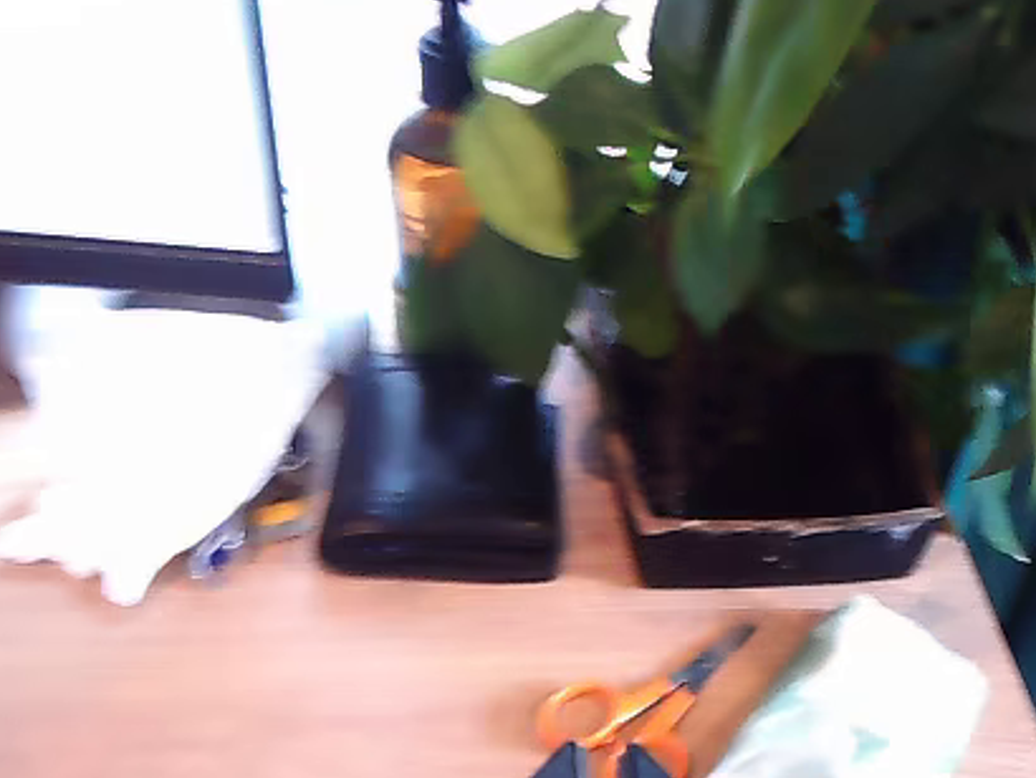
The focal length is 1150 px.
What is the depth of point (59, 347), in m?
0.45
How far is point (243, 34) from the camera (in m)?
0.33
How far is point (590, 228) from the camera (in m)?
0.35
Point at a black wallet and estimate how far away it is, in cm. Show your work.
Pixel: (445, 493)
Endpoints: (340, 461), (554, 475)
Size in pixels = sqrt((554 - 340)^2 + (475 - 461)^2) = 214 px
Physical size ≈ 8.6 cm
Depth = focal length * physical size / size in pixels = 1150 * 8.6 / 214 = 46.2 cm
